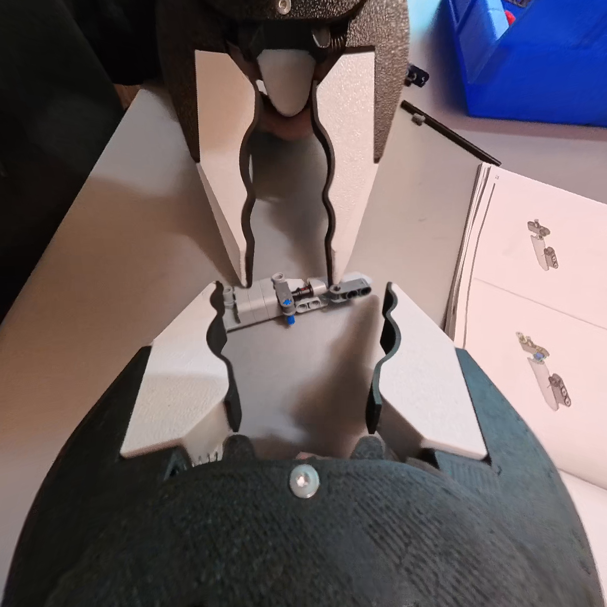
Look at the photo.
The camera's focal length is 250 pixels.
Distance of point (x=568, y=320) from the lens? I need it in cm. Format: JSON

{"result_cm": 15.9}

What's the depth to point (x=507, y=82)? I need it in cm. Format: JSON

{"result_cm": 18.9}

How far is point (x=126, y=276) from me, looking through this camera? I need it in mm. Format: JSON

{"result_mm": 160}

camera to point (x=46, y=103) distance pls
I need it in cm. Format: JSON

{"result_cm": 16.4}

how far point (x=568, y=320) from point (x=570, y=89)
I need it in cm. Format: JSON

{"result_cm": 17.8}

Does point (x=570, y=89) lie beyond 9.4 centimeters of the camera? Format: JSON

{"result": true}

